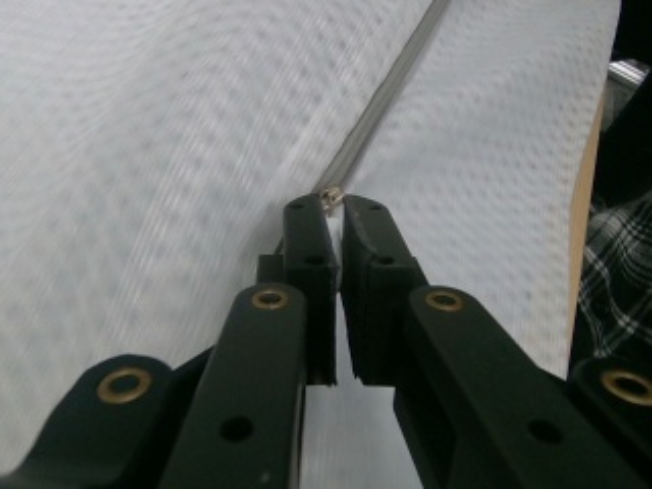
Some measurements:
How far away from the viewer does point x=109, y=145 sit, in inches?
That's 5.5 in.
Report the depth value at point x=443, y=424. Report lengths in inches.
Depth: 2.5 in.
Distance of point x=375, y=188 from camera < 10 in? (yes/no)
yes
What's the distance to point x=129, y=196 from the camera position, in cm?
Roughly 13.0 cm.
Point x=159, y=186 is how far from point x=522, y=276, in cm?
approx 12.7 cm
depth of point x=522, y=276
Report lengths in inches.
About 6.4 in from the camera.
